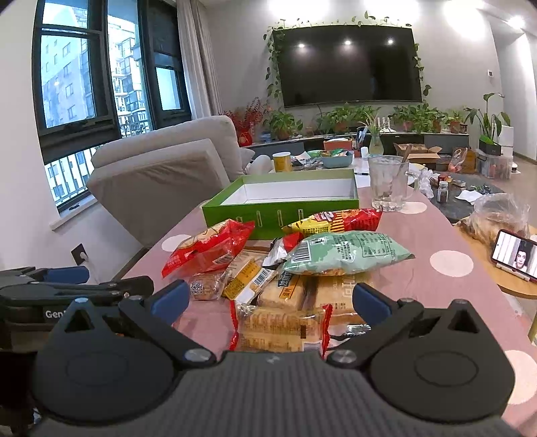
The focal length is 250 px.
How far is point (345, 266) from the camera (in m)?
0.216
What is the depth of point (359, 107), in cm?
235.9
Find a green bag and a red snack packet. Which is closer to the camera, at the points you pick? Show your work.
Green bag: pixel (351, 252), depth ~ 22.1 cm
Red snack packet: pixel (209, 251), depth ~ 32.2 cm
Depths: 22.1 < 32.2
Closer: green bag
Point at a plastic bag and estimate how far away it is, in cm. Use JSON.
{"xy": [275, 329], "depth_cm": 20.4}
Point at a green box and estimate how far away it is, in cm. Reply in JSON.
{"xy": [286, 190], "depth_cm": 60.6}
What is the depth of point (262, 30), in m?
2.166
